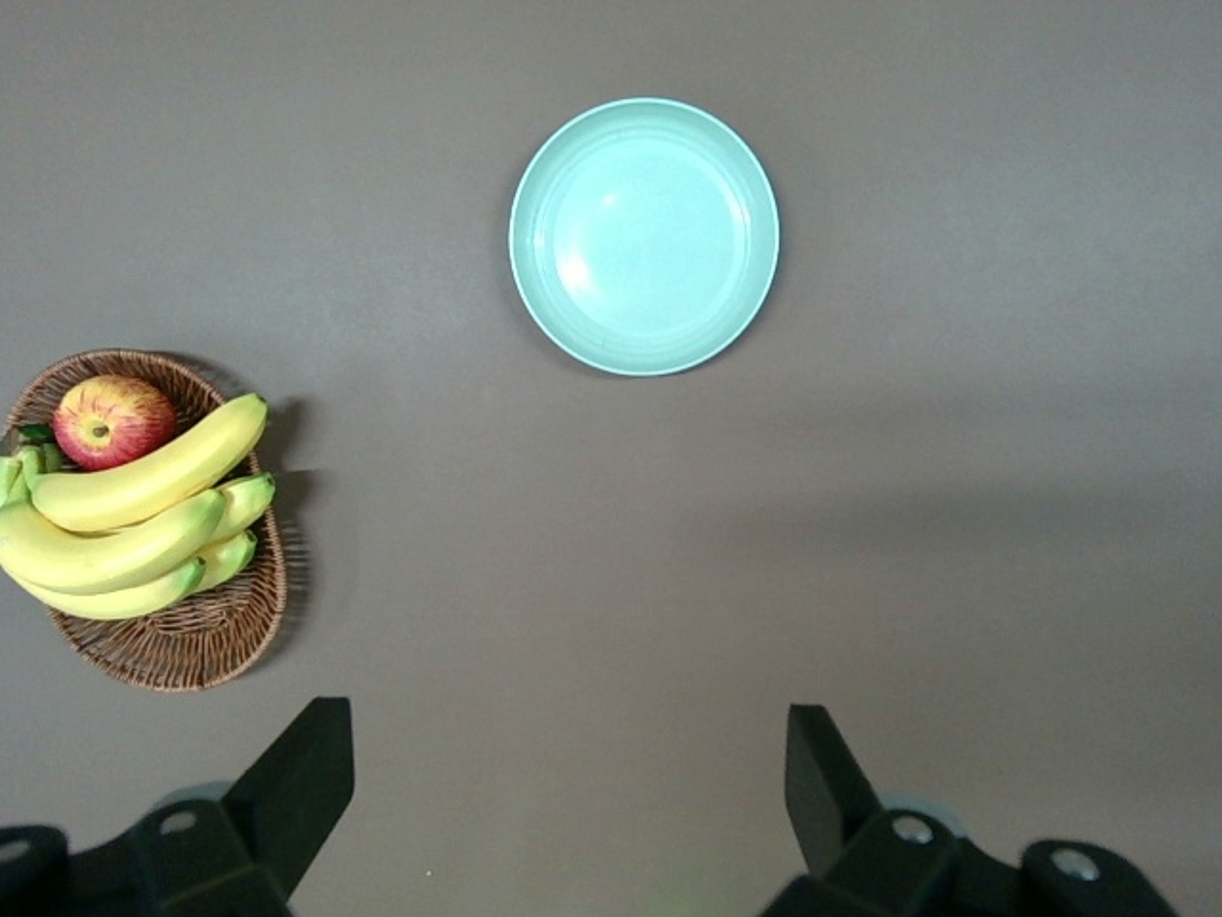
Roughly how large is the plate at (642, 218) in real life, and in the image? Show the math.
True span ~ 19.9 cm
Opposite edges: (644, 98), (644, 375)
Apparent span = 375 - 98 = 277 px
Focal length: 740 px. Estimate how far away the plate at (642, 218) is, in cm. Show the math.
Depth = focal length * true span / apparent span = 740 * 19.9 / 277 = 53.2 cm
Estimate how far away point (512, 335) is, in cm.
58.2
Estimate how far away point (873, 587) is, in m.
0.611
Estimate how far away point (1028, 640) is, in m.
0.617
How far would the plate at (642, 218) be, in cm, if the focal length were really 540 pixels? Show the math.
Depth = focal length * true span / apparent span = 540 * 19.9 / 277 = 38.8 cm
